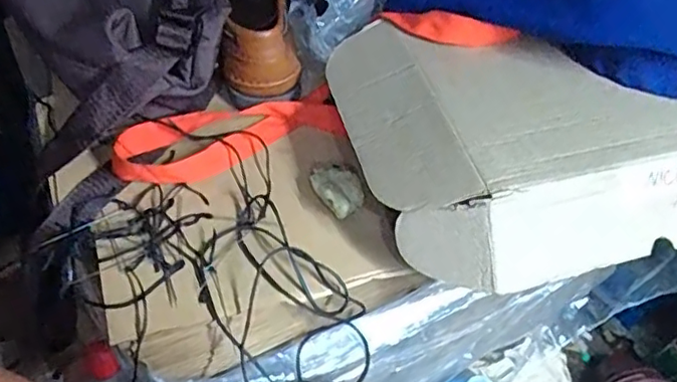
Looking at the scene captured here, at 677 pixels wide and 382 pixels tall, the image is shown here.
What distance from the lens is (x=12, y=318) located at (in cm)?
56.7

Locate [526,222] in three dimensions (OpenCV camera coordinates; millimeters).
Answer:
(123, 21, 398)

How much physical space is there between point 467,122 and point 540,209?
79 millimetres

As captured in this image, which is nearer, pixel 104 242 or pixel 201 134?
pixel 104 242

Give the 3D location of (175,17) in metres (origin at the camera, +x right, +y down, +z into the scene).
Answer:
(-0.127, -0.135, 0.474)

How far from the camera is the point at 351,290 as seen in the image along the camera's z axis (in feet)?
1.432

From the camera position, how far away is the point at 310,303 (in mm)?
429

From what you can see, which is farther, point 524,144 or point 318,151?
point 318,151

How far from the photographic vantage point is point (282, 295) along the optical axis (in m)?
0.422

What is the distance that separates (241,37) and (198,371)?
0.826ft

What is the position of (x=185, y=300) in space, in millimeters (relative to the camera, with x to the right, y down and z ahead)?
(-104, 74, 415)

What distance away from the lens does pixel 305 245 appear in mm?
457

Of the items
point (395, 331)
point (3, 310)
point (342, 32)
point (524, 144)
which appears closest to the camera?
point (524, 144)

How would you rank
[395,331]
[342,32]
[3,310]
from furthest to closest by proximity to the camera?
[3,310] → [342,32] → [395,331]

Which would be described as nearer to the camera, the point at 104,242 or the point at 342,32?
the point at 104,242

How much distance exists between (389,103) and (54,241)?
0.260m

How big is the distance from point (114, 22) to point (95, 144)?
0.306ft

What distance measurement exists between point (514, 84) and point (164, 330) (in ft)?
0.997

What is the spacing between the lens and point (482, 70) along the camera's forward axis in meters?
0.459

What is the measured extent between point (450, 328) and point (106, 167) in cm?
29.7

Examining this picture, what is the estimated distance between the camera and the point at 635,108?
43.9 cm

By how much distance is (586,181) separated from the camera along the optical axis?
40.2cm

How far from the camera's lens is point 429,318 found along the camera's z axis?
465 mm
